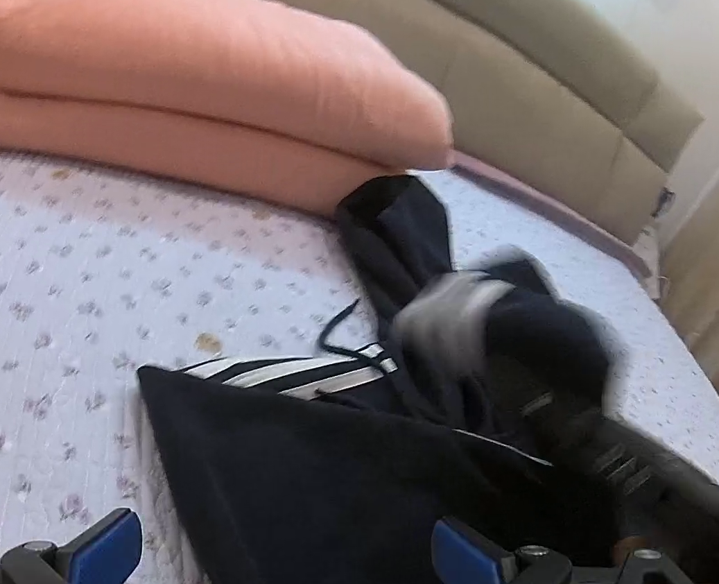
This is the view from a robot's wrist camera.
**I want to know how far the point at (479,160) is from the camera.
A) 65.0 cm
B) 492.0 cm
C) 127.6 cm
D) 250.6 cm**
C

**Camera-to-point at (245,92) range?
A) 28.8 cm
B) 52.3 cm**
B

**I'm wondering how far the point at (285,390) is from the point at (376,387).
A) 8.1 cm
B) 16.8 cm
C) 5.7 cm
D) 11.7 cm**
A

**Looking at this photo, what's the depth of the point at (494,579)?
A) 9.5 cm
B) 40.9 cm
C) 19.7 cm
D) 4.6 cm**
A

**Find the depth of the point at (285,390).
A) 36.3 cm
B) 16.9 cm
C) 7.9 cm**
A

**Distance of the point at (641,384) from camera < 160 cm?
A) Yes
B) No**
A

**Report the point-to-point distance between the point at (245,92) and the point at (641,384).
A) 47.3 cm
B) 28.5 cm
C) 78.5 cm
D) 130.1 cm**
C

